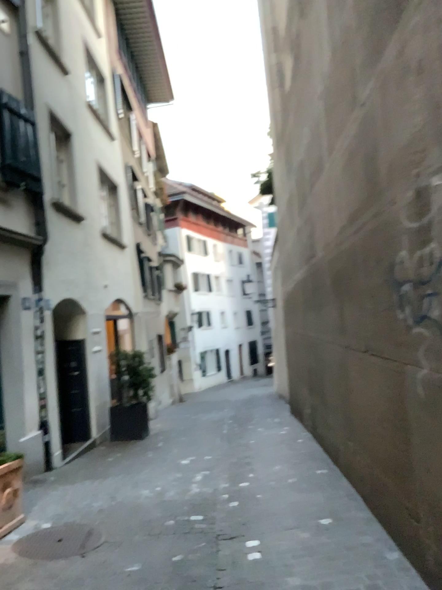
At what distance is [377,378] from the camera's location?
334 cm

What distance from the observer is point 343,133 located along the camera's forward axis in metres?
3.92

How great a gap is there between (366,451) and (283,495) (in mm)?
1059

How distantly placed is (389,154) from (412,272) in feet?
2.28

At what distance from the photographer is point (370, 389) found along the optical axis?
3549 millimetres

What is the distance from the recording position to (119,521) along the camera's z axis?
419 cm

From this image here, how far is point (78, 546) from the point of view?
3.69 meters

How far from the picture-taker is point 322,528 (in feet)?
11.9

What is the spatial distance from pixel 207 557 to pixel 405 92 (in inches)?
121

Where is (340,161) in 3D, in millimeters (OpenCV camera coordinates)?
(992, -1044, 4062)

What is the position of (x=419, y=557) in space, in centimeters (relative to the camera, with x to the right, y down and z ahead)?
(110, 148, 272)

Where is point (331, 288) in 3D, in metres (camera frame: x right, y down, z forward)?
(1.08, 0.00, 4.80)

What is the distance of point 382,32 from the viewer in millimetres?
2729

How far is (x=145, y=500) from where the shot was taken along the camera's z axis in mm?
4715

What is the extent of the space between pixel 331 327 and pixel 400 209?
250cm

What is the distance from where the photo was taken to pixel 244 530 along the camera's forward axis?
3.74m
